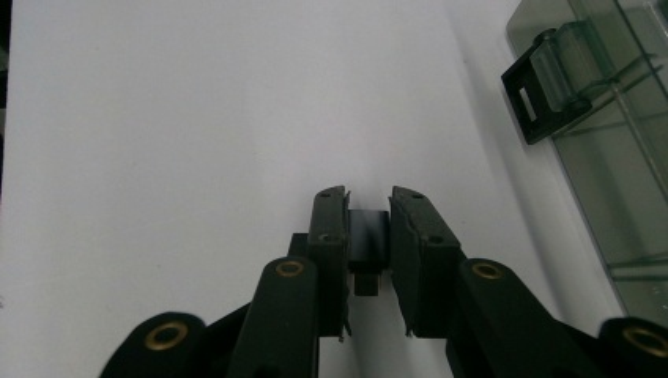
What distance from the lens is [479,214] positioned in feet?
0.375

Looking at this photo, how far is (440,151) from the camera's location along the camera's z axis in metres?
0.121

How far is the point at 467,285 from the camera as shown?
0.061 m

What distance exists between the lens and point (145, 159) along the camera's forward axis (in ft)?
0.397

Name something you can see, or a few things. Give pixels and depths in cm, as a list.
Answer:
- small black block [367,237]: 9.1 cm

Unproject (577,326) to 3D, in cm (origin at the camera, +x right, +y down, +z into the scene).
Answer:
(7.5, 4.2, 10.4)

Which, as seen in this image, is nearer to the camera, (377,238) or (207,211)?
(377,238)

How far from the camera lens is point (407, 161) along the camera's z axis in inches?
4.72

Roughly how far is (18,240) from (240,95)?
8.9 cm

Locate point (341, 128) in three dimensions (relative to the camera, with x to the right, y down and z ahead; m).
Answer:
(0.003, -0.022, 0.124)

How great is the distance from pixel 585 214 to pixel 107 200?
160mm

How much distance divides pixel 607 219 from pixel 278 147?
10.7cm

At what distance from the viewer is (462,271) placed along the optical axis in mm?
64

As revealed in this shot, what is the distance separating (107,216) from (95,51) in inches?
2.70

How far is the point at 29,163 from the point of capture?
0.121m

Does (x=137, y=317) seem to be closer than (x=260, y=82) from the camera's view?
Yes

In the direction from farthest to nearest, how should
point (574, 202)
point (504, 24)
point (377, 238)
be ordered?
point (504, 24)
point (574, 202)
point (377, 238)

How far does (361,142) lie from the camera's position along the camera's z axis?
0.400 feet
